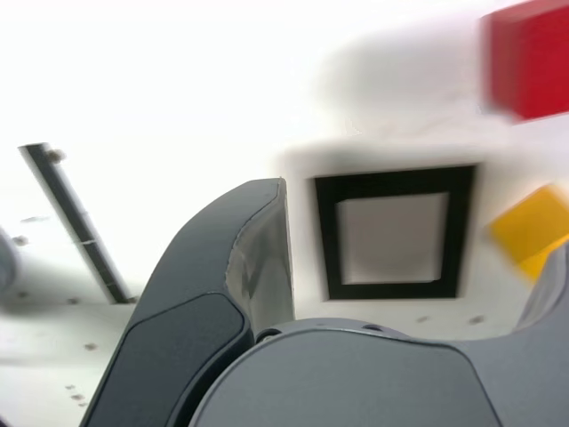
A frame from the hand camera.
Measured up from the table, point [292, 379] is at 0.16 meters.
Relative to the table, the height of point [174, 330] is 0.15 meters.
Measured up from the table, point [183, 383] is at 0.16 meters.
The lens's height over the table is 0.19 meters.
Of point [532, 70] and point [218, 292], point [532, 70] is lower.
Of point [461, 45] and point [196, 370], point [196, 370] is higher.
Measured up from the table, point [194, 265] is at 0.13 meters.
